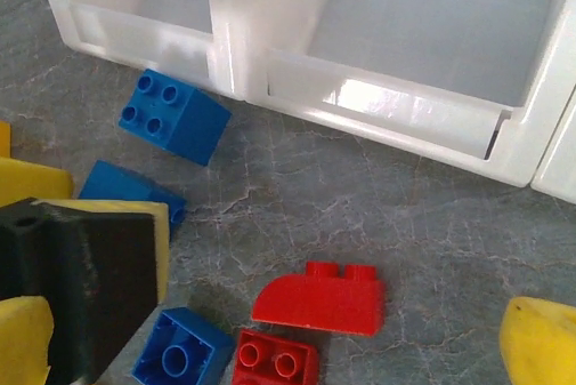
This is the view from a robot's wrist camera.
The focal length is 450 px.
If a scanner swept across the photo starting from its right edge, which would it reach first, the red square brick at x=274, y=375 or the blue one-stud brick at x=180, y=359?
the red square brick
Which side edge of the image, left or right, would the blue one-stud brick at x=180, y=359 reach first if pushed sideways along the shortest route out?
left
